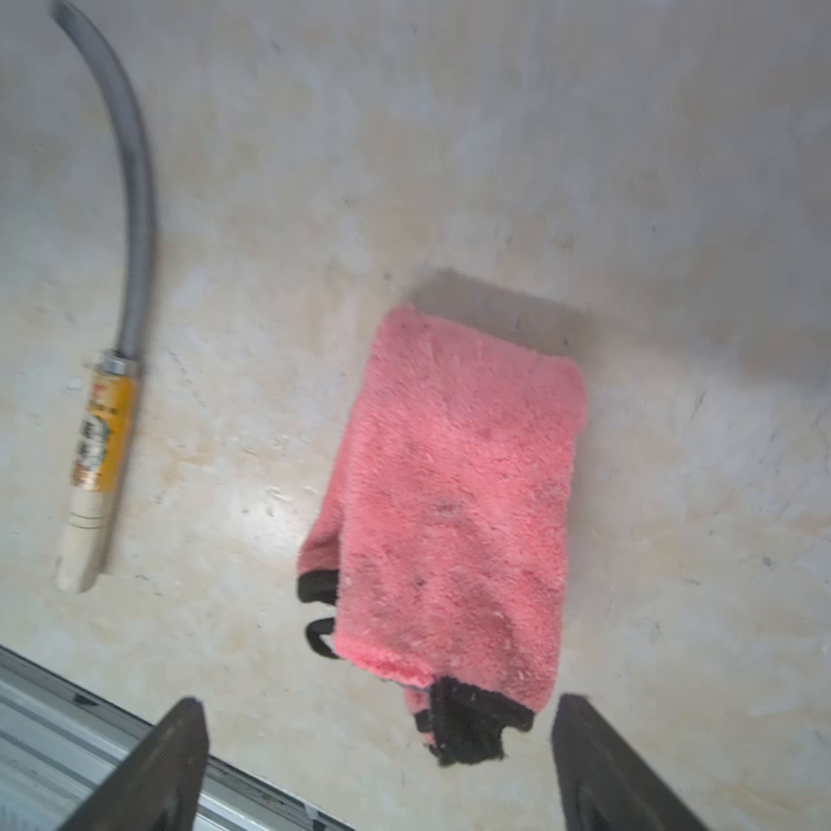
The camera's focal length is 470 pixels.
How wide does the rag measure?
[A] 19.0 centimetres [B] 6.1 centimetres [C] 3.4 centimetres [D] 10.7 centimetres
-> [D] 10.7 centimetres
